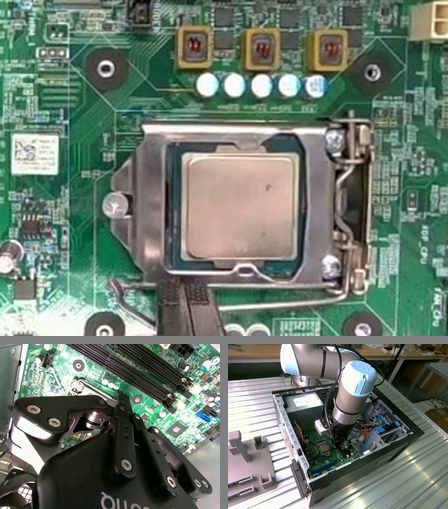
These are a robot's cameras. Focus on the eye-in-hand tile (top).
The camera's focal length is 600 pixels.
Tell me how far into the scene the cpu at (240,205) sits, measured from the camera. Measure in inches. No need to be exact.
about 6 inches
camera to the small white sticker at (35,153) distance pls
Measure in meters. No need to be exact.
about 0.17 meters
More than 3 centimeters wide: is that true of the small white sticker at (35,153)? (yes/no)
no
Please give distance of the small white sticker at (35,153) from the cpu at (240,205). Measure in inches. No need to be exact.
about 2 inches
